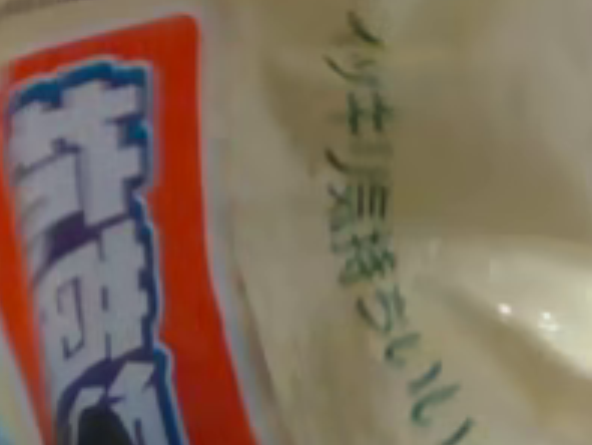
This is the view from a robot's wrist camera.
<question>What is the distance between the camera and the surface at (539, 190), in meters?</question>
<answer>about 0.137 m</answer>
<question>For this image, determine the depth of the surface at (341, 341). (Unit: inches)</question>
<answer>about 5.2 in</answer>
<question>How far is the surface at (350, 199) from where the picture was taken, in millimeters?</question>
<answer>about 133 mm</answer>
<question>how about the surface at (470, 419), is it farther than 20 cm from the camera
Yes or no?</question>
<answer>no</answer>
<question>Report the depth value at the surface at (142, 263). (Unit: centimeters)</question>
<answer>about 9.7 cm</answer>
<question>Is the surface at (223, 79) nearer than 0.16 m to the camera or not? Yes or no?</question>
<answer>yes</answer>
